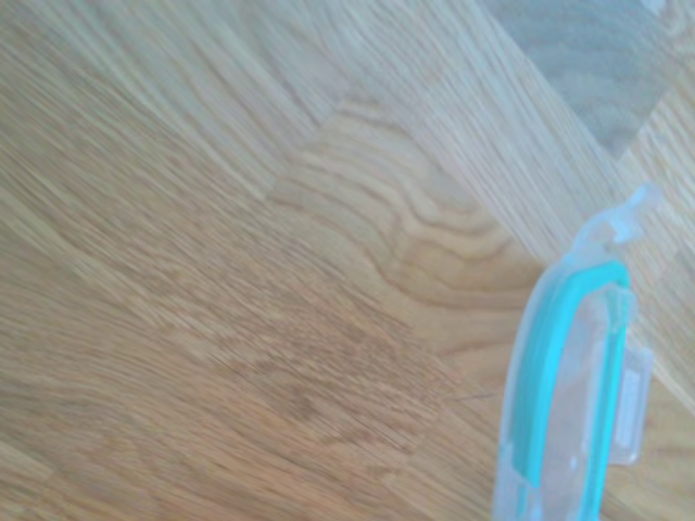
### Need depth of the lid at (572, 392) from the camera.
26.2 cm

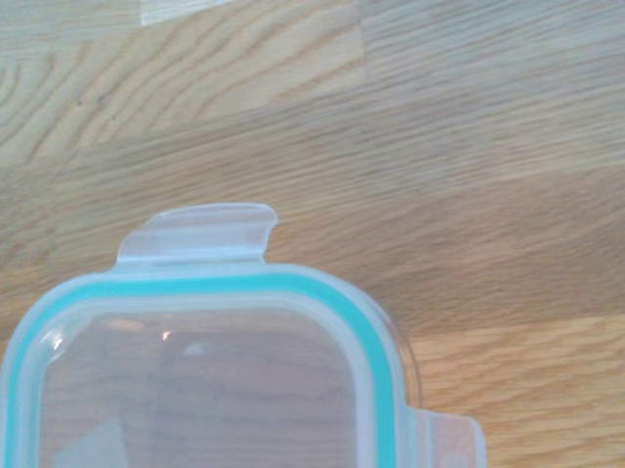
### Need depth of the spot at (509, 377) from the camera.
20.3 cm

